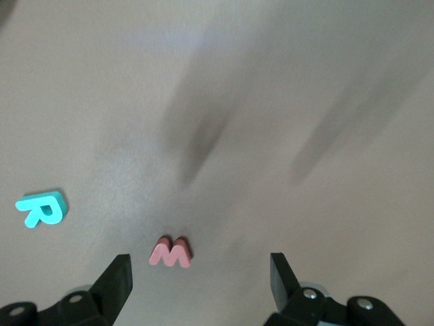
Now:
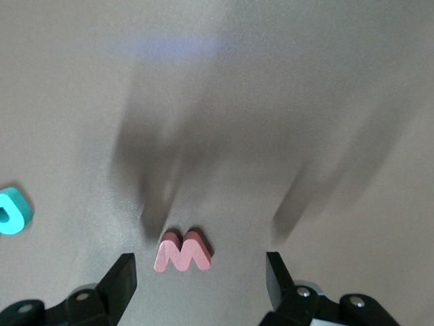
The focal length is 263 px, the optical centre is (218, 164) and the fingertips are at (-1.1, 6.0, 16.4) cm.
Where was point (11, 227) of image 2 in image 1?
[53, 218]
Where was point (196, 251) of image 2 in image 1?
[181, 253]
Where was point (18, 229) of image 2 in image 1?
[57, 220]
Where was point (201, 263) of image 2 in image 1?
[183, 262]
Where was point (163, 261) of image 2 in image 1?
[156, 257]
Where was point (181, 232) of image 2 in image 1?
[172, 239]
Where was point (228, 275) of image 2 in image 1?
[202, 273]
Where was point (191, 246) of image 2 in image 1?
[178, 250]
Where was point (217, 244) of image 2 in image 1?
[197, 250]
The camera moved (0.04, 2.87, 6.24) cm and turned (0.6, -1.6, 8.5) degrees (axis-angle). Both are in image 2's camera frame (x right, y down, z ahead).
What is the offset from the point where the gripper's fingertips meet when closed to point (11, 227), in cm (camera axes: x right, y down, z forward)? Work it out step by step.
In image 1: (53, 218)
Lens distortion: small
With the camera's turn undone = (53, 218) rotated by (-0.6, 1.6, -8.5) degrees = (72, 243)
Parallax in x = 72 − 11 = 61 px
Pixels from centre = 72 − 218 = -146 px
Depth = (focal length × move right − pixels from centre × move ahead) / parallax = (263 × 0.04 − (-146) × 6.24) / 61 = (10.52 − (-911.04)) / 61 = 921.56 / 61 = 15.1 cm
Right of the camera = (x − centre x) × depth / focal length = (11 − 218) × 15.1 / 263 = -11.9 cm
Down from the camera = (y − centre y) × depth / focal length = (227 − 164) × 15.1 / 263 = 3.6 cm
Offset = (right, down, depth) − fingertips = (-11.9, 3.6, 15.1) − (-1.1, 6.0, 16.4) = (-10.8, -2.4, -1.3) cm
Between the fingers? no
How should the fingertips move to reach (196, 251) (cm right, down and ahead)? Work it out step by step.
In image 1: (181, 253)
Lens distortion: small
With the camera's turn undone = (181, 253) rotated by (-0.6, 1.6, -8.5) degrees = (202, 260)
Parallax in y = 260 − 251 = 9 px, too small to triangulate
Depth ≈ 15.9 cm
Right of the camera = (x − centre x) × depth / focal length = (196 − 218) × 15.9 / 263 = -1.3 cm
Down from the camera = (y − centre y) × depth / focal length = (251 − 164) × 15.9 / 263 = 5.3 cm
Offset = (right, down, depth) − fingertips = (-1.3, 5.3, 15.9) − (-1.1, 6.0, 16.4) = (-0.2, -0.7, -0.5) cm
Between the fingers? yes
